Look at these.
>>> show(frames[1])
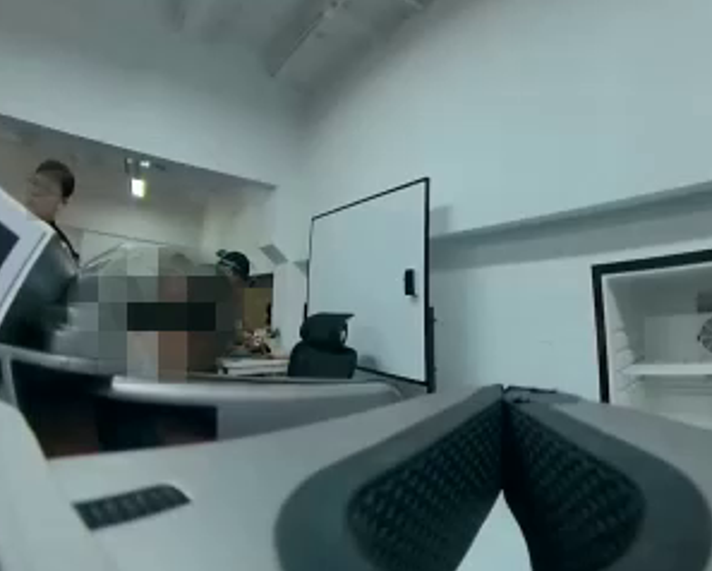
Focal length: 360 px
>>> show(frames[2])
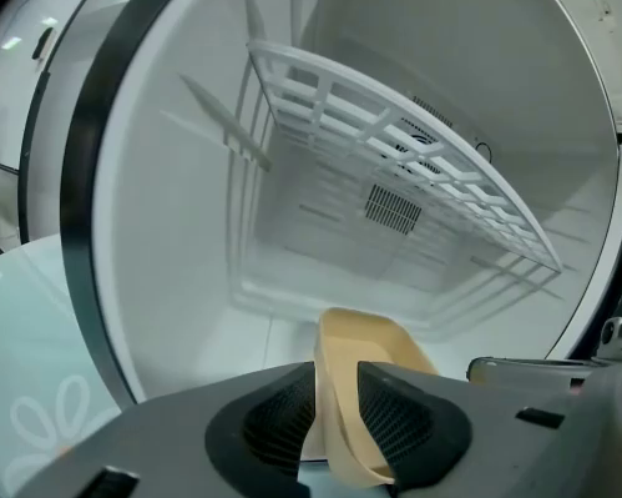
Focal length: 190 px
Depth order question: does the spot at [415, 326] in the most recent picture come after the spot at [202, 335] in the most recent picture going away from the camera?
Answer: Yes
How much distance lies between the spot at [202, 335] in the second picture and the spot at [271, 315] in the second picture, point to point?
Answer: The distance separating the spot at [202, 335] in the second picture and the spot at [271, 315] in the second picture is roughly 0.3 ft.
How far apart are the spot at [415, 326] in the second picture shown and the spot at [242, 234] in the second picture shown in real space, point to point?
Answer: The straight-line distance between the spot at [415, 326] in the second picture shown and the spot at [242, 234] in the second picture shown is 1.1 ft.
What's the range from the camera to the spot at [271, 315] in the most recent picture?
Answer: The range from the camera to the spot at [271, 315] in the most recent picture is 0.8 ft.
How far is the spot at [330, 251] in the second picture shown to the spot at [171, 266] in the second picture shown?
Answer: In the real scene, the spot at [330, 251] in the second picture shown and the spot at [171, 266] in the second picture shown are separated by 0.7 ft, point to point.
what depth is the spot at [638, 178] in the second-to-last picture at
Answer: Looking through the camera, the spot at [638, 178] in the second-to-last picture is about 2.8 ft away.
